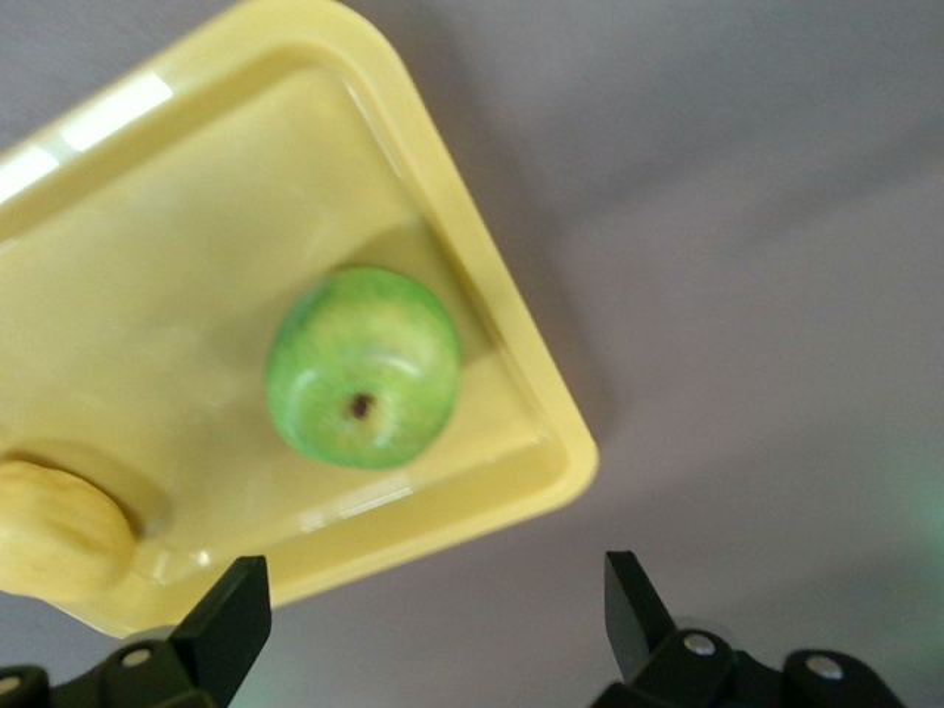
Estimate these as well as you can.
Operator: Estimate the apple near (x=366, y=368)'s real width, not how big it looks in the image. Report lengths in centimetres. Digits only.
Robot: 7.2
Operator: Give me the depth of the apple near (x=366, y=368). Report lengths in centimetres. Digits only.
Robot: 20.2
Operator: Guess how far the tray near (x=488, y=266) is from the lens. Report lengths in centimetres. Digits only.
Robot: 22.5
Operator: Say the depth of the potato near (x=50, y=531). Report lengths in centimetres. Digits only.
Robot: 28.1
